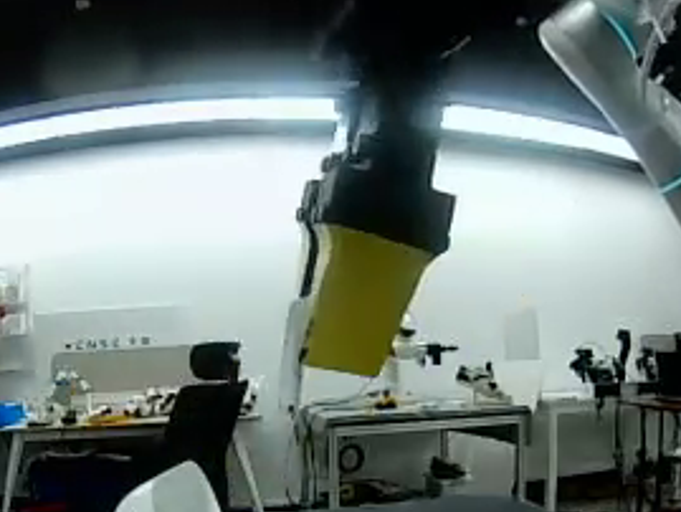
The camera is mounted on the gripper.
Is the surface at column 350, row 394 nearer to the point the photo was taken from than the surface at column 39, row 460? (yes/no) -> no
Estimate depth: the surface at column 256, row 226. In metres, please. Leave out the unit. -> 3.25
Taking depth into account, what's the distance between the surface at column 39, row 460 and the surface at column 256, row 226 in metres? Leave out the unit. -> 1.83
